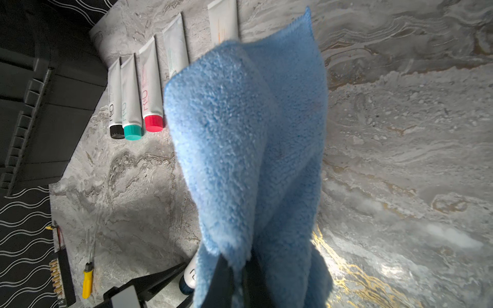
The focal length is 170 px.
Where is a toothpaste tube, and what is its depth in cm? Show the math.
Pixel: (151, 95)
Edges: (148, 41), (153, 132)
Size in pixels = √((153 - 148)² + (132 - 41)²) = 91 px
True size ≈ 16.7 cm
Depth = focal length × true size / size in pixels = 170 × 16.7 / 91 = 31.2 cm
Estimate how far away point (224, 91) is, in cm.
8.3
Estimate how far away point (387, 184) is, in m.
0.169
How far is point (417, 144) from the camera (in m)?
0.159
